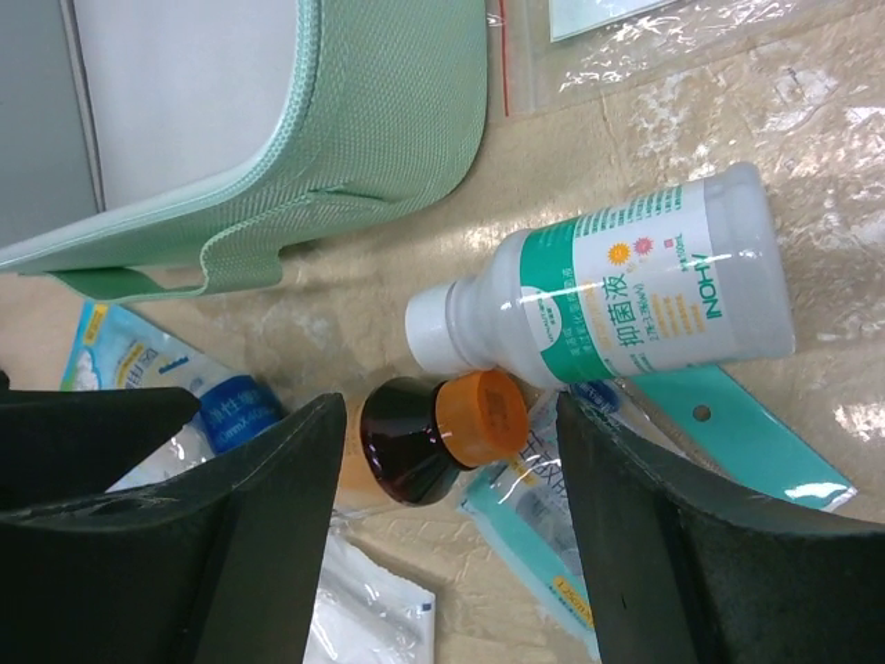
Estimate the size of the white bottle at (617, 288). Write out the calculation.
Physical size ≈ 9.9 cm
Edges: (405, 331), (781, 256)
Size in the image = √((781 - 405)² + (331 - 256)²) = 383 px
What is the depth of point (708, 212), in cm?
11.2
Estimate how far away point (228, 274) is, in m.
0.18
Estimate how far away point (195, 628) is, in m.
0.07
